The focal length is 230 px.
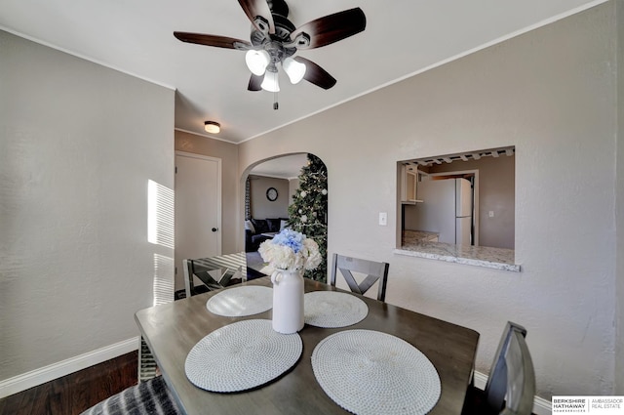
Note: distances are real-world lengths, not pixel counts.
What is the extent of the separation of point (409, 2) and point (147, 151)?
2.29 meters

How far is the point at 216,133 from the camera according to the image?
11.2ft

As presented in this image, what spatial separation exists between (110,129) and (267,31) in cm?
164

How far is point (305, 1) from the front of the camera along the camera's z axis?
1.27 meters

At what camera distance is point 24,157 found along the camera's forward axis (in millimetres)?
1598

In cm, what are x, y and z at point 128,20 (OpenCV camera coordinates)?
(-114, -116, 144)

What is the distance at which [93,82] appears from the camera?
1857 millimetres

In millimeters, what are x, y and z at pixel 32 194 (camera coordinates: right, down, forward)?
(-1953, -89, 1620)

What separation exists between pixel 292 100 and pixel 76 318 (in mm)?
2649

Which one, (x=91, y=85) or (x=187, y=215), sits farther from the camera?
(x=187, y=215)

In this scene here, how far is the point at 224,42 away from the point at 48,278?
2.07 m

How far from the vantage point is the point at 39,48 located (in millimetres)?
1651

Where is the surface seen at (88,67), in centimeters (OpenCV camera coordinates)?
(-177, -111, 184)

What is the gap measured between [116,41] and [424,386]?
261 cm

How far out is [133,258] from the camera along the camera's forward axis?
2047 mm

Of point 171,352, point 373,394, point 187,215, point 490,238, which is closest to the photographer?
point 373,394

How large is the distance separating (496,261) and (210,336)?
182 cm

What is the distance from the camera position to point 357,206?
2.34m

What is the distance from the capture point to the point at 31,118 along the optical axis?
1.62m

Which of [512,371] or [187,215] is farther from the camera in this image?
[187,215]

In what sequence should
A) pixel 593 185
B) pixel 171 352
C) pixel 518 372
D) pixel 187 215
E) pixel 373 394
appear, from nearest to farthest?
pixel 518 372 → pixel 373 394 → pixel 171 352 → pixel 593 185 → pixel 187 215

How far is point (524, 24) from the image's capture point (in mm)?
1438
